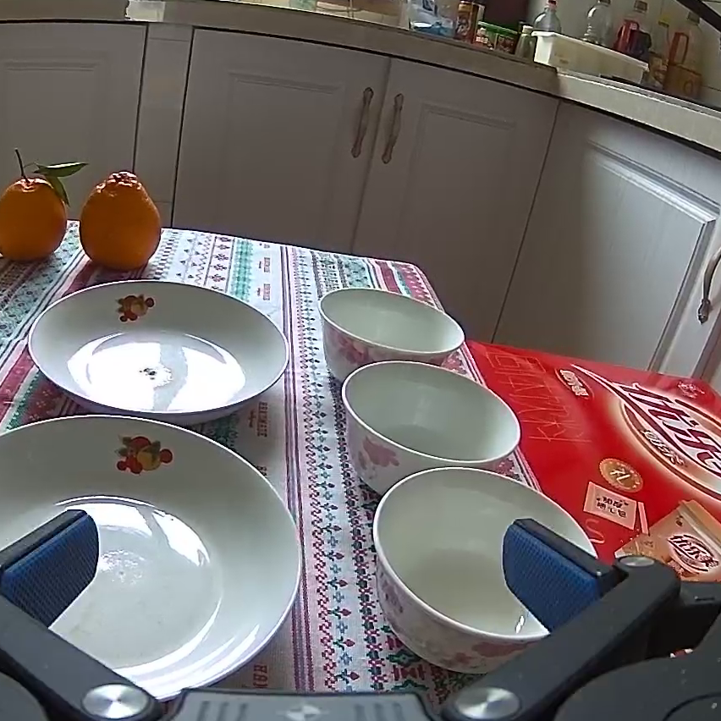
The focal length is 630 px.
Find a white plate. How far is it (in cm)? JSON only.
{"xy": [180, 353], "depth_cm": 47.9}
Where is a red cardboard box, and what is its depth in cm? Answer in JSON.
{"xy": [651, 459], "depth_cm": 48.0}
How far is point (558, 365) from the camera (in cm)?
60.5
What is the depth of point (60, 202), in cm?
57.6
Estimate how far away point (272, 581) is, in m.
0.28
